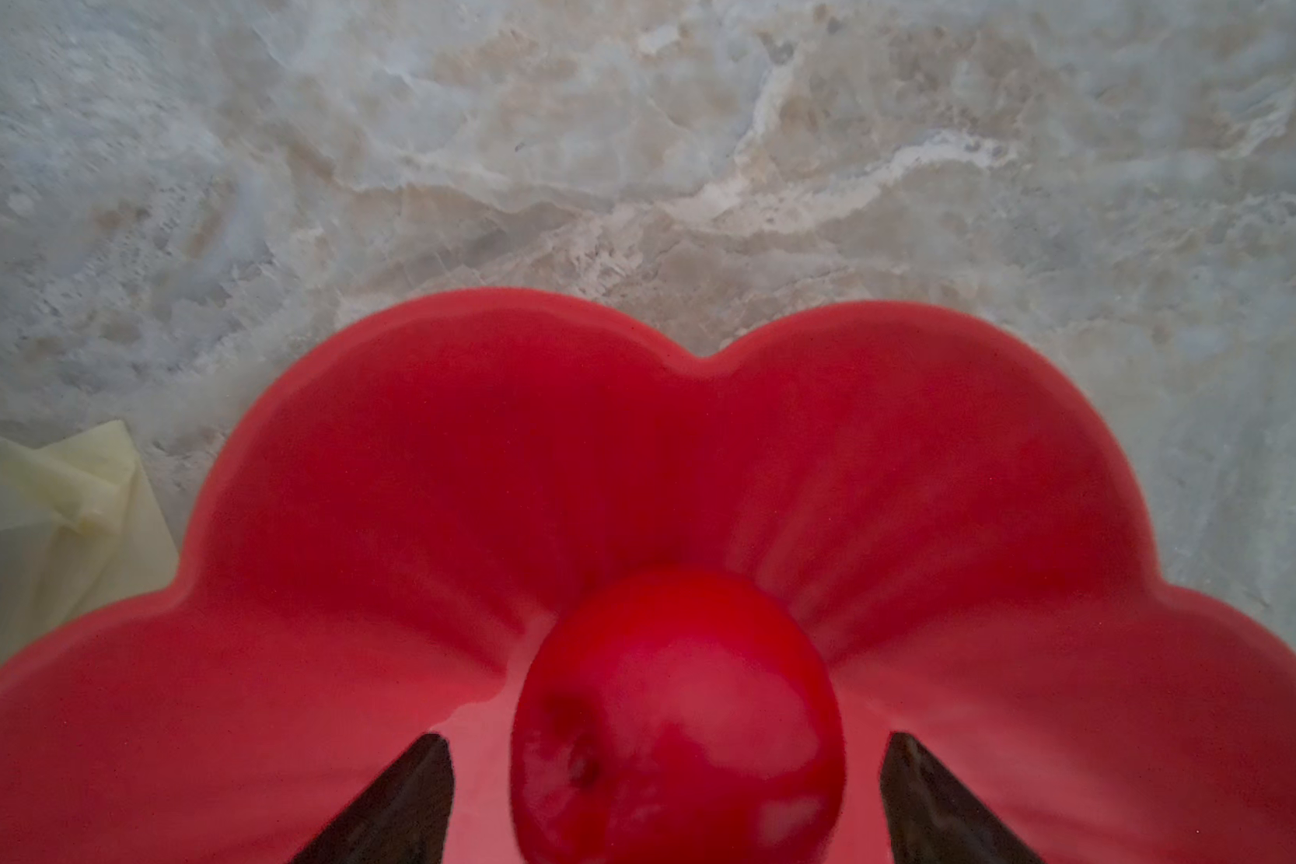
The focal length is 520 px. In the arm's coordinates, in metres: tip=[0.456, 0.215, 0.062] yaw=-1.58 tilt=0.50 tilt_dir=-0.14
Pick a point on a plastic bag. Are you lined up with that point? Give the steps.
Plastic bag: pixel (50, 528)
Where the gripper would land: (651, 666)
Error right in the picture ~ -0.143 m
Error up in the picture ~ 0.033 m
Picture right, in the arm's axes = (cos(yaw), sin(yaw)) = (cos(-1.58), sin(-1.58)) = (-0.009, -1.000)
Picture up, in the arm's axes = (-sin(yaw), cos(yaw)) = (1.000, -0.009)
Move = error right * picture right + error up * picture up = -0.143 * (-0.009, -1.000) + 0.033 * (1.000, -0.009) = (0.034, 0.143) m
Goal = tip + move = (0.456, 0.215) + (0.034, 0.143) = (0.490, 0.358) m
Distance to move = sqrt(0.034**2 + 0.143**2) = 0.147 m
Lined up (within 0.02 m)? 0.147 >= 0.02, so no
